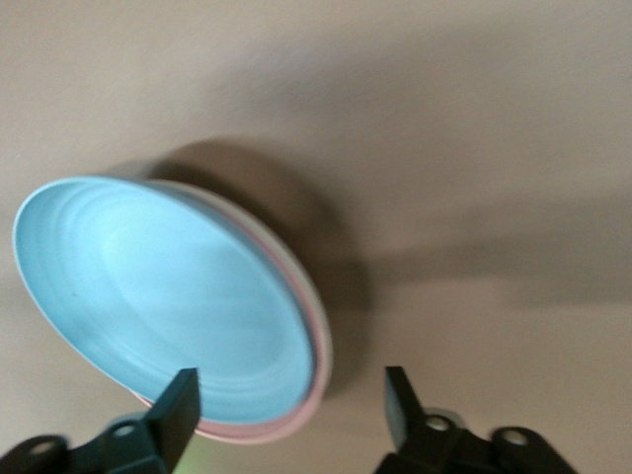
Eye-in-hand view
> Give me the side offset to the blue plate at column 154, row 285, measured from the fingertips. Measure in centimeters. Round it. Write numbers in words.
Left ten centimetres
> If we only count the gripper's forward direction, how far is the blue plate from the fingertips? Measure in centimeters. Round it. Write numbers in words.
Ten centimetres
